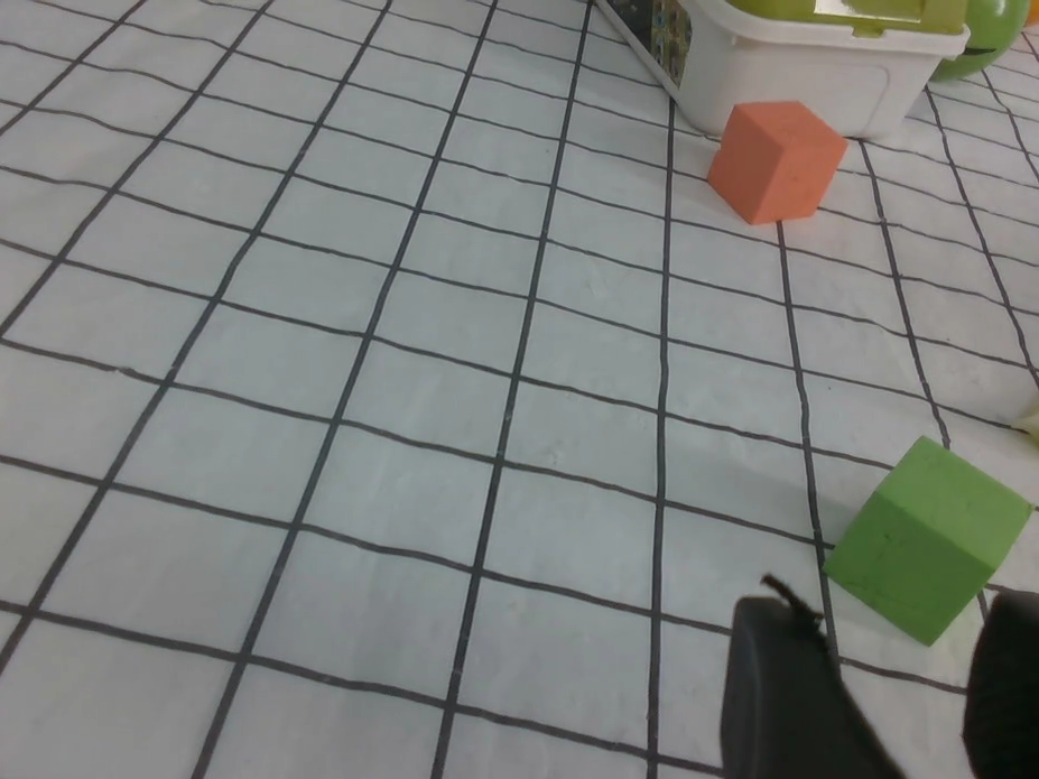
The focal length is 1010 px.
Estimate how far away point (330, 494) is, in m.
0.268
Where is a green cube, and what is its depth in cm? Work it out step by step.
Position in the image: (930, 538)
Edge pixels: (876, 611), (978, 469)
Size in the image = sqrt((978 - 876)^2 + (611 - 469)^2) = 175 px
Physical size ≈ 4.7 cm
Depth = focal length * physical size / size in the image = 1010 * 4.7 / 175 = 27.1 cm
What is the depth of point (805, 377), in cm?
35.2
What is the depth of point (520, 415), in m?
0.306
